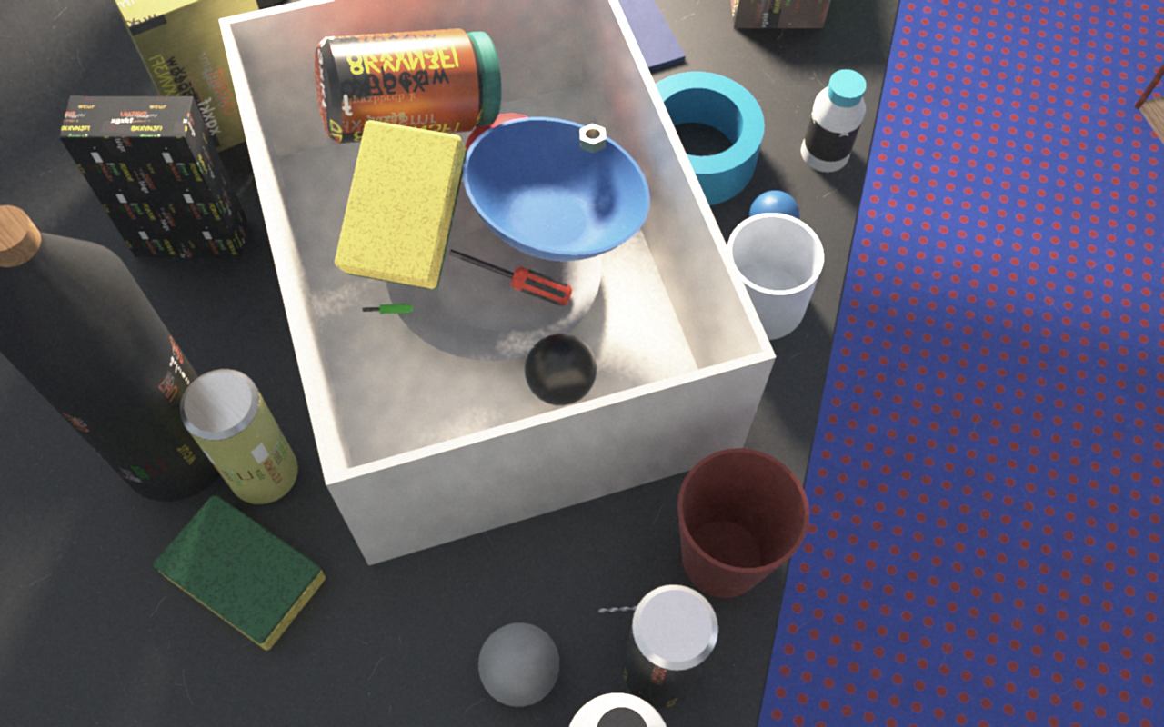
Q: What's the minimum gripper opening that fits around the sponge at [401, 205] in inches? Reply in plain English.
A: Edge to edge, the sponge at [401, 205] spans 3.0 inches.
Q: How long is it, the sponge at [401, 205] in inches? Reply in plain English.
A: The longest side of the sponge at [401, 205] is approximately 4.5 inches.
Q: I'm trying to tell which is farther from the camera, the mug at [777, 266] or the sponge at [401, 205]. Reply in plain English.
A: Of the mug at [777, 266] and the sponge at [401, 205], the more distant from the viewpoint is the mug.
